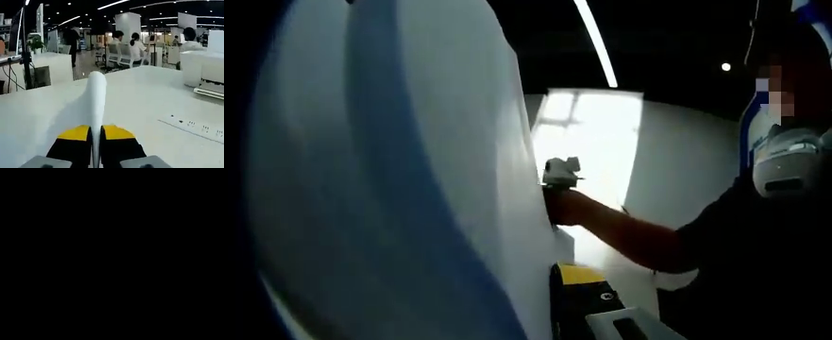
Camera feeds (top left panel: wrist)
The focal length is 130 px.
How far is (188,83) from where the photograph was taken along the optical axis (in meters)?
0.54

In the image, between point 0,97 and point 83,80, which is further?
point 83,80

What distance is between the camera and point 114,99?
449 millimetres

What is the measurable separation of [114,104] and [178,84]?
35.1 centimetres

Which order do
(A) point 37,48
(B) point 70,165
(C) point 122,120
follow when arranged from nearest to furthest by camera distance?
1. (B) point 70,165
2. (C) point 122,120
3. (A) point 37,48

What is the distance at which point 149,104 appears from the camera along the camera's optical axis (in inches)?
16.13

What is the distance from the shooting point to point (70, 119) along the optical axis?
32.2 cm

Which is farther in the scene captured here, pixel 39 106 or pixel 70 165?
pixel 39 106

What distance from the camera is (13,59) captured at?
475 millimetres

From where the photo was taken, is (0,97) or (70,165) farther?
(0,97)

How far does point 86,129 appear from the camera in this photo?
105 mm

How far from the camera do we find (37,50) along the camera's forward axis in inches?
107.29

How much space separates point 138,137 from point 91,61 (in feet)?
16.19

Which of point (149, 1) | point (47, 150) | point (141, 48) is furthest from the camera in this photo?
point (149, 1)

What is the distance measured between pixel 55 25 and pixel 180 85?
5512 millimetres

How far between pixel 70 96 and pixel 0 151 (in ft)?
1.06

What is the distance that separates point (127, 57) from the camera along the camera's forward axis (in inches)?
121.82

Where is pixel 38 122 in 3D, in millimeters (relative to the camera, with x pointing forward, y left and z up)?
(290, 186, -107)

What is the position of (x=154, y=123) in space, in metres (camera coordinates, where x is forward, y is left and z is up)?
(0.306, -0.108, -0.102)

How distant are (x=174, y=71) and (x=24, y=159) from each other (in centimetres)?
88.3

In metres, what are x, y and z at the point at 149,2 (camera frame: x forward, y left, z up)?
(4.509, -1.665, 3.299)

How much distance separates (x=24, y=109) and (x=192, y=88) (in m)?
0.67

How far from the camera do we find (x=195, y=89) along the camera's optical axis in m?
0.44
